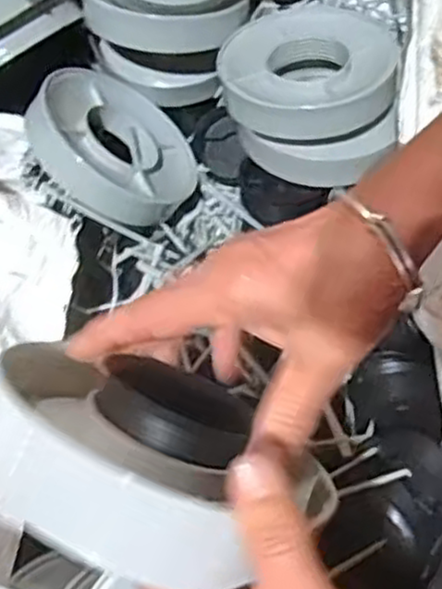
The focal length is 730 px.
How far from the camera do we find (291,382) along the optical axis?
0.296 m

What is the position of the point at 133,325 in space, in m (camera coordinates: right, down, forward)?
(-0.035, 0.013, 0.307)

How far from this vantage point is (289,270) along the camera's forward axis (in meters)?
0.292

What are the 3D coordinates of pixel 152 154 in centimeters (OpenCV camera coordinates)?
(-6.3, -13.1, 68.5)

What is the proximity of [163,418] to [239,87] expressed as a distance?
39.5cm

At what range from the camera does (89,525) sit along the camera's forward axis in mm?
253

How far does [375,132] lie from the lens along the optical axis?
60.9cm

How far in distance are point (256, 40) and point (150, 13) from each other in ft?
0.320

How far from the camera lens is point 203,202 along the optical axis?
706 mm

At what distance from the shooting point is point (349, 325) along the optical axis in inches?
11.38

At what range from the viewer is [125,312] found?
30.7 cm

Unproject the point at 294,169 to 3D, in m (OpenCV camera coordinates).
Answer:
(0.064, -0.108, 0.625)

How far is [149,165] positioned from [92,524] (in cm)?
47.3

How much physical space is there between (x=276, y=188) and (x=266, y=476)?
0.442m

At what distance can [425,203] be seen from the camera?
291mm

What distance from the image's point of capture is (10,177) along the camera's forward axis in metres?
0.622
